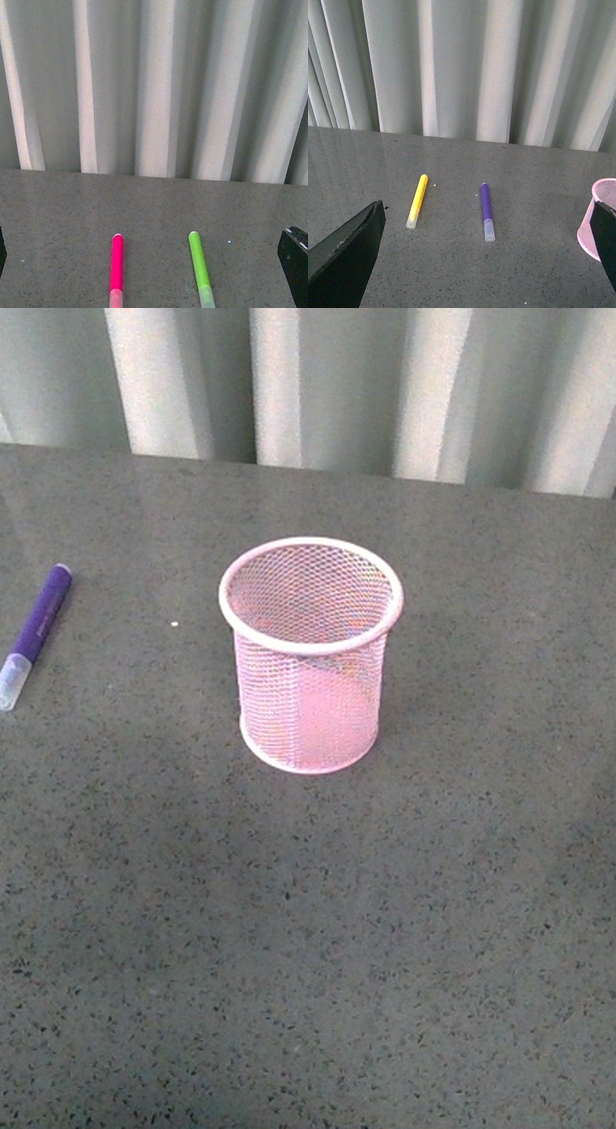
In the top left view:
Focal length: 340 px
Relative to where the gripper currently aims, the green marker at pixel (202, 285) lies 11 cm right and 26 cm down.
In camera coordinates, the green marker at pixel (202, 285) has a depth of 41 cm.
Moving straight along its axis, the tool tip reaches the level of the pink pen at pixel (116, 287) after 20 cm.
